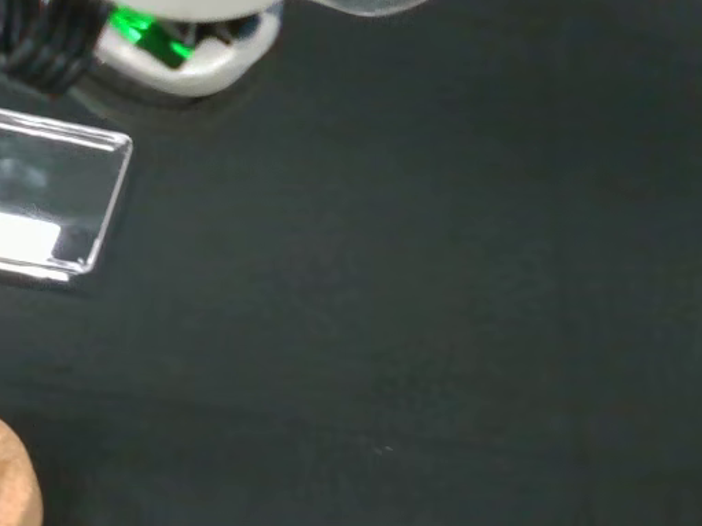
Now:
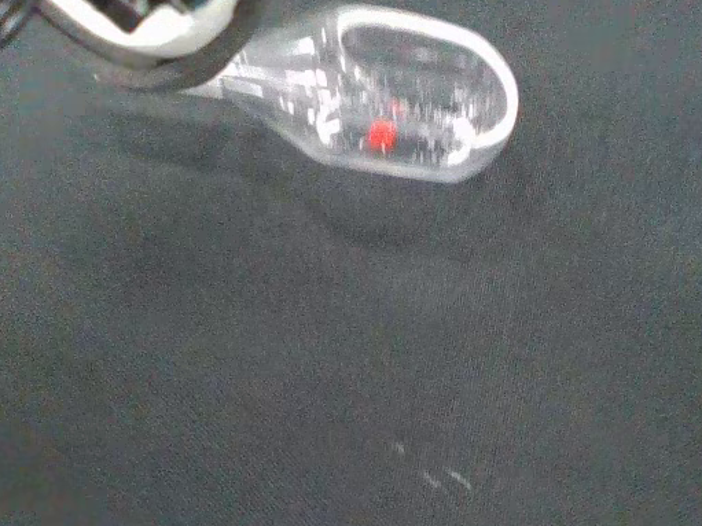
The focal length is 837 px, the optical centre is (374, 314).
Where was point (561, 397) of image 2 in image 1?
[435, 412]
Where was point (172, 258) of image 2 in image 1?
[240, 354]
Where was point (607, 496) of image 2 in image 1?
[460, 454]
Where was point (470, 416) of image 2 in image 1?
[395, 423]
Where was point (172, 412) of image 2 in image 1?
[254, 429]
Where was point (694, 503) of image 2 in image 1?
[496, 455]
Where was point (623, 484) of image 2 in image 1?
[466, 448]
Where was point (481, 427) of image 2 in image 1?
[401, 427]
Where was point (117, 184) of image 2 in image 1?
[204, 317]
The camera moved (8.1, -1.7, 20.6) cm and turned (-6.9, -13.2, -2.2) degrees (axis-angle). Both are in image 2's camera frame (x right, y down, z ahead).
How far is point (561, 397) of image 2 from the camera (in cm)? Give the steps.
Same point in image 1: (435, 412)
Lens distortion: small
With the camera's turn undone = (435, 412) rotated by (6.9, 13.2, 2.2) degrees = (633, 319)
Shift in y = 319 - 397 = -78 px
Pixels from centre = 319 - 314 = 5 px
Depth = (focal length * move down - pixels from centre * move ahead) / shift = (837 * (-1.7) - 5 * 20.6) / (-78) = (-1422.9 - 103) / (-78) = -1525.9 / (-78) = 19.6 cm
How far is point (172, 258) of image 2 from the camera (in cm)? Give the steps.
Same point in image 1: (240, 354)
Lens distortion: small
With the camera's turn undone = (240, 354) rotated by (6.9, 13.2, 2.2) degrees = (435, 251)
Shift in x = 435 - 172 = 263 px
Pixels from centre = 435 - 374 = 61 px
Depth = (focal length * move right - pixels from centre * move ahead) / shift = (837 * 8.1 - 61 * 20.6) / 263 = (6779.7 - 1256.6) / 263 = 5523.1 / 263 = 21.0 cm
